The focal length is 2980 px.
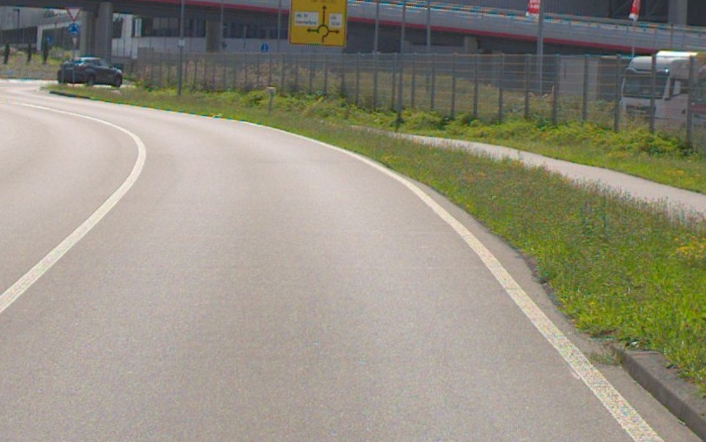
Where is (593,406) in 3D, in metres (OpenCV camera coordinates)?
(1.09, 0.84, 13.57)

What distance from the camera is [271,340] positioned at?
1653 cm

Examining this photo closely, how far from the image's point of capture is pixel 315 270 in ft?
71.9

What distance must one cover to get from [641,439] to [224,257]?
35.8 feet

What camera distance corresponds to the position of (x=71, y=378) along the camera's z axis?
1437 centimetres

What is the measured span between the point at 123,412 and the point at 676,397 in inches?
105

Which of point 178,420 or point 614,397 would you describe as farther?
point 614,397

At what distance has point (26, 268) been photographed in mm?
21694

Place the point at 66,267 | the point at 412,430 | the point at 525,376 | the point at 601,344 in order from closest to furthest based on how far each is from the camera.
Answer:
the point at 412,430, the point at 525,376, the point at 601,344, the point at 66,267

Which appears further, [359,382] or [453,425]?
[359,382]

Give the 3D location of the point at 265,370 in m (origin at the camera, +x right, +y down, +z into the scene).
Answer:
(-0.44, 0.74, 14.96)

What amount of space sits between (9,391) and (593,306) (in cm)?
602

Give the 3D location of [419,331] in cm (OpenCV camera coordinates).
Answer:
(38, 63, 1709)

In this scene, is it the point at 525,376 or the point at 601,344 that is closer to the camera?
the point at 525,376

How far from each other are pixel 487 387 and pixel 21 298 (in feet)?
18.0

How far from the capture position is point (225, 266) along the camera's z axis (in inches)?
874

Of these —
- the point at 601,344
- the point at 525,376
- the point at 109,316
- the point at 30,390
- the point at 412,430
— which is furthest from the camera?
the point at 109,316

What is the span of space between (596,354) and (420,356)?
0.99 m

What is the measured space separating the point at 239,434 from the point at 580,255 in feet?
37.9

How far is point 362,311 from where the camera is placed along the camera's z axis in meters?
18.6

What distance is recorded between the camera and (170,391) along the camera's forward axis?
1397cm

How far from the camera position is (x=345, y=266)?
22.3 m

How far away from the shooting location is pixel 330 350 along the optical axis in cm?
1601
